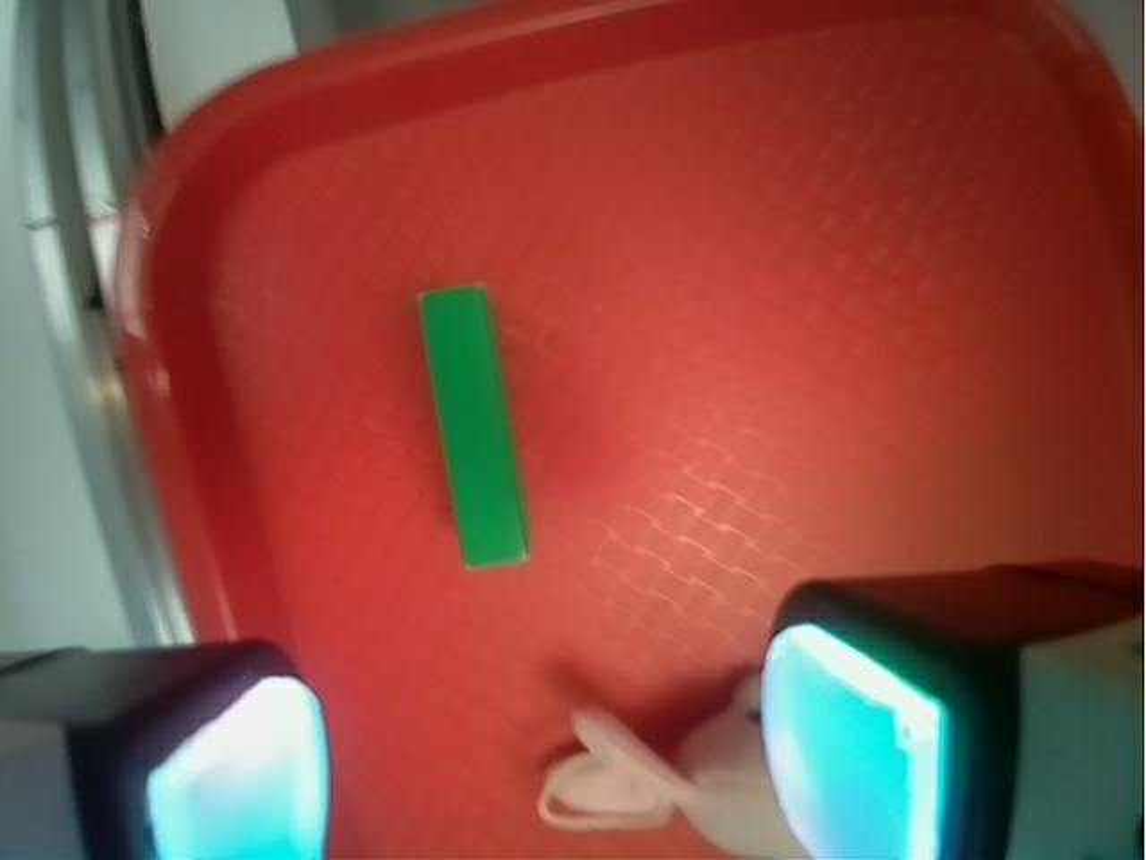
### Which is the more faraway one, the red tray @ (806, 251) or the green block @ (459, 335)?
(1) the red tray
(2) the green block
(1) the red tray

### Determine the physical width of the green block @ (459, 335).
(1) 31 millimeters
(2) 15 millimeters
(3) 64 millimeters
(2) 15 millimeters

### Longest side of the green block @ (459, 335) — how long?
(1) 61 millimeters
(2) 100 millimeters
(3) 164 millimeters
(1) 61 millimeters

